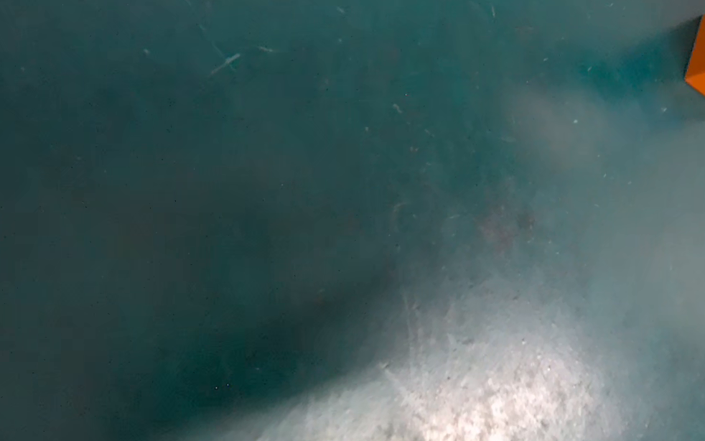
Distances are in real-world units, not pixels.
A straight line from the spot at column 227, row 297 to the spot at column 683, row 316 would be seventeen centimetres long.
The actual distance between the spot at column 306, row 102 and the spot at column 494, row 291 is close to eight centimetres.
The estimated distance from the spot at column 2, row 192 to the spot at column 271, row 307 is six centimetres.
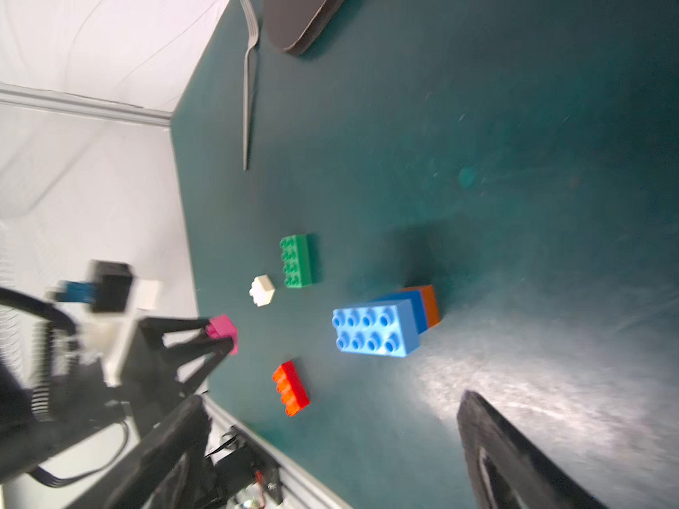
A straight line from the spot at column 266, row 479 to the spot at column 369, row 286 would be forty-one centimetres long.
The actual distance between the spot at column 6, row 383 and the spot at column 222, row 490 is close to forty-two centimetres.
The estimated distance from the spot at column 424, row 286 to the spot at column 234, row 153 is forty-two centimetres.
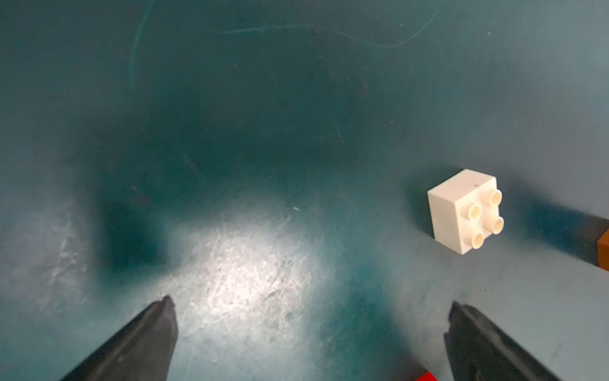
A straight line from the spot at column 424, row 63 to the spot at column 421, row 194 would be seven centimetres long.
The actual distance between the spot at column 570, row 137 and the spot at column 558, row 167 is close to two centimetres.
The estimated distance from the spot at column 83, row 271 to the spot at column 529, row 326 is thirty-one centimetres.
